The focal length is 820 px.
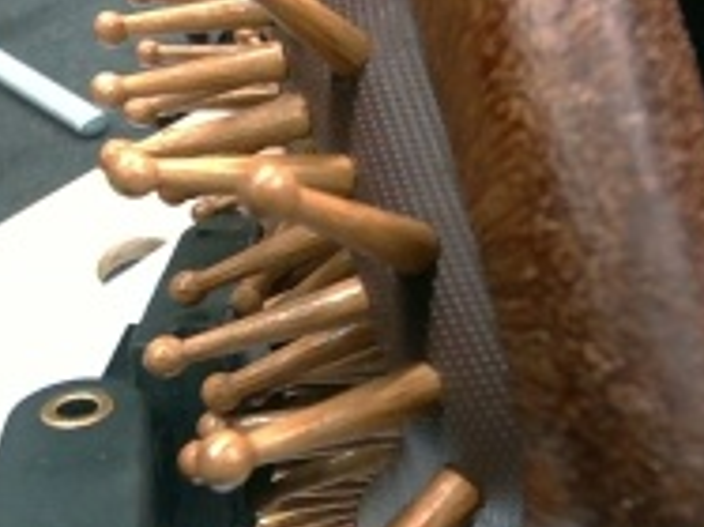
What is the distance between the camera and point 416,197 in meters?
0.074

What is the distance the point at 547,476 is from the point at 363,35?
4.3cm

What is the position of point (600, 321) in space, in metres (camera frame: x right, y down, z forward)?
(0.018, 0.004, 0.058)

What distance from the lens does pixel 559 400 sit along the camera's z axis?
0.060 meters

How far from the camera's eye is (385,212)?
0.242ft

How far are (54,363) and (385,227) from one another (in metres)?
0.339

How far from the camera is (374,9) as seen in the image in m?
0.077

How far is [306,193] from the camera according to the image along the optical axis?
7.4 centimetres

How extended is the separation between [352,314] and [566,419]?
1.15 inches

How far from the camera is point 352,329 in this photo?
0.278 feet

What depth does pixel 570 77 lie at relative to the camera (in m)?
0.058

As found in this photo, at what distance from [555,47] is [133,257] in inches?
16.39

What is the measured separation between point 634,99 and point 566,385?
2.1 centimetres

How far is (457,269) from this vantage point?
0.232 ft

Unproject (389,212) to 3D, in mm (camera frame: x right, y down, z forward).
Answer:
(3, -4, 74)

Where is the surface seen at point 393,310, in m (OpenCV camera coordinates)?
(0.004, 0.005, 0.077)

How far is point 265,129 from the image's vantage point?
0.284 feet
